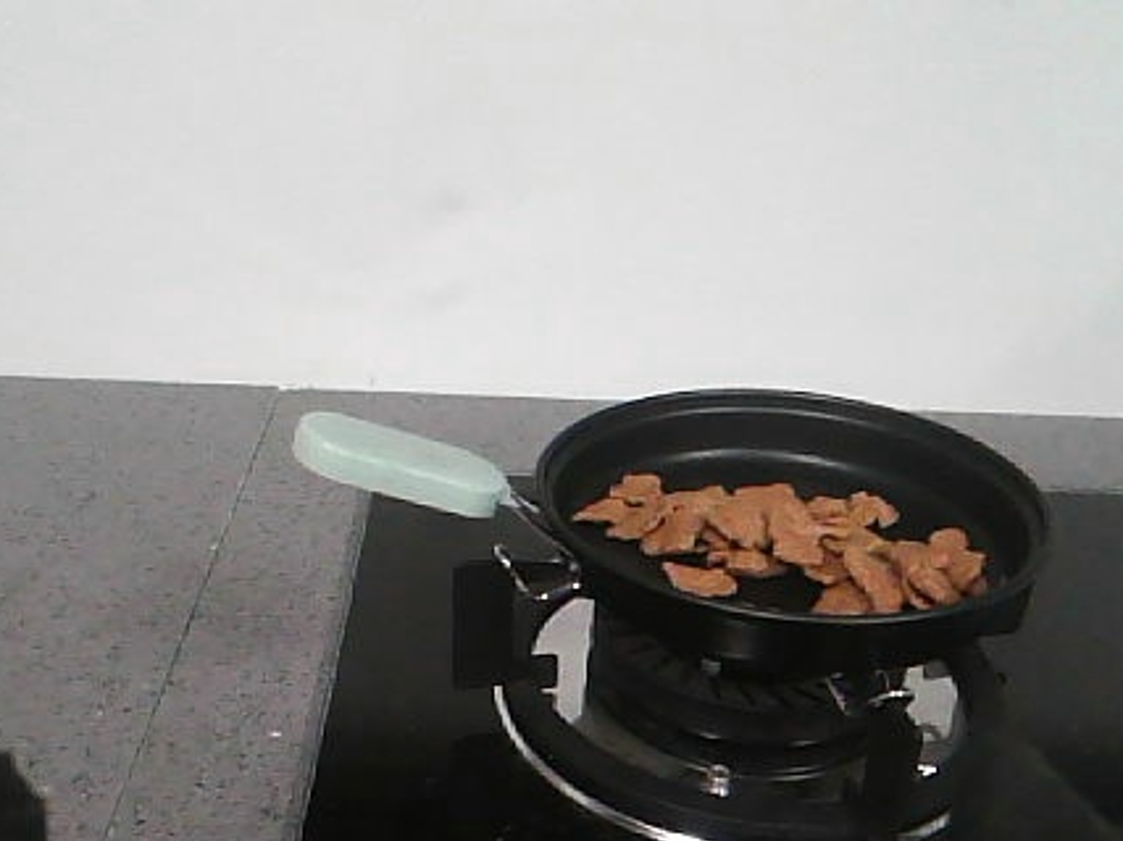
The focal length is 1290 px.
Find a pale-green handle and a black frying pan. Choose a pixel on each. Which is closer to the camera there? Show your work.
Pale-green handle: pixel (358, 453), depth ≈ 36.9 cm
Black frying pan: pixel (821, 445), depth ≈ 48.9 cm
Compare the depths: 36.9 < 48.9
Answer: pale-green handle
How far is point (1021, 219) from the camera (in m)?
0.653
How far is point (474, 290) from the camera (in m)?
0.669
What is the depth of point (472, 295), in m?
0.670
